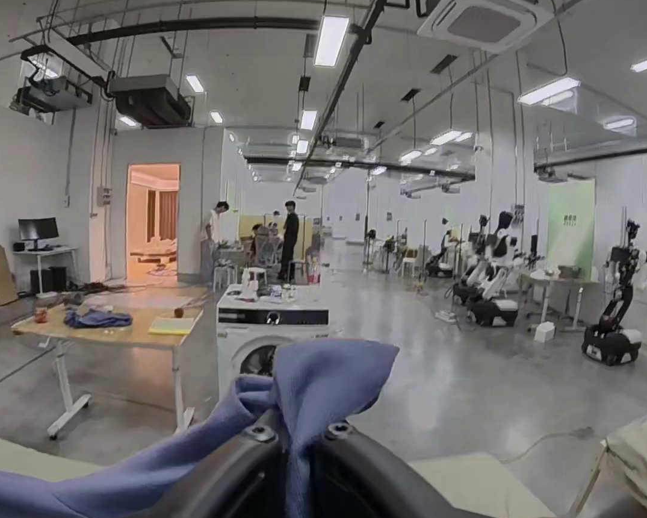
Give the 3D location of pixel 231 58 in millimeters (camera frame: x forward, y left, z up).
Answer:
(7043, 2136, 4762)

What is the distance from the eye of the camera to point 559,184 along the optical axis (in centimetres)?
454.9

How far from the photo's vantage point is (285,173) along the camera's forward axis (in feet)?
27.348

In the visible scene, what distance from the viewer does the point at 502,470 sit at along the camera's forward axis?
2.788 feet

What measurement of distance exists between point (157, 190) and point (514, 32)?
6.682 m

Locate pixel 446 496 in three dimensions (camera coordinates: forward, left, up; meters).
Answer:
(0.760, -0.348, -0.649)

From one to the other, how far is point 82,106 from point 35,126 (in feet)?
3.254

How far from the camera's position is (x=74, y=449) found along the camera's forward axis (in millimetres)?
1397

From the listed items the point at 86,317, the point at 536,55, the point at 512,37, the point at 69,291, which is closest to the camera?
the point at 86,317

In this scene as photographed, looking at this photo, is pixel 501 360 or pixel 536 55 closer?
pixel 501 360

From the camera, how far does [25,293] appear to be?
418.3cm

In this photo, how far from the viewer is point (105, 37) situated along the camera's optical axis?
3.251 meters

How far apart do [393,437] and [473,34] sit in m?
3.692

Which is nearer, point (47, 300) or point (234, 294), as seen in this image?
point (234, 294)

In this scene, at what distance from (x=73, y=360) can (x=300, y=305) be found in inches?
95.43

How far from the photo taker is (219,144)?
20.575 ft

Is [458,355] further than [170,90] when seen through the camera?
No

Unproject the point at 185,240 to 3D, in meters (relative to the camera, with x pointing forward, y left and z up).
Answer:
(6.289, 2.686, 0.361)

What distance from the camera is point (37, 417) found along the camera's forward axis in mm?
1557

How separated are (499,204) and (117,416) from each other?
6946 mm

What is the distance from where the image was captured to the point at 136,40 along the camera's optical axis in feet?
18.672

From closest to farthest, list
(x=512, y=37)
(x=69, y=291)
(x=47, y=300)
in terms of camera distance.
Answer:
(x=512, y=37) → (x=47, y=300) → (x=69, y=291)

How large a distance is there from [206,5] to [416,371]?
21.711 feet
